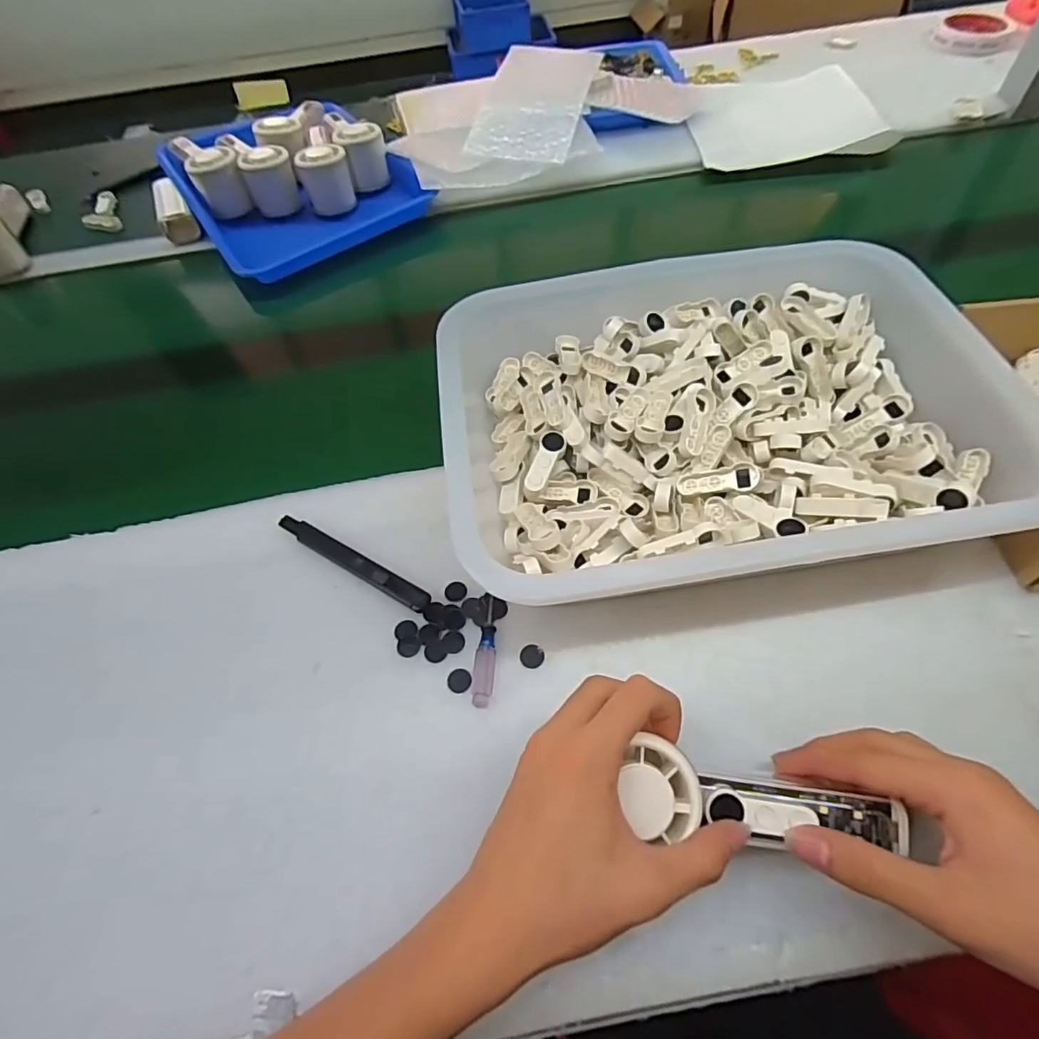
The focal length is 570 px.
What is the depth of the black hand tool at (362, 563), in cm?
40.3
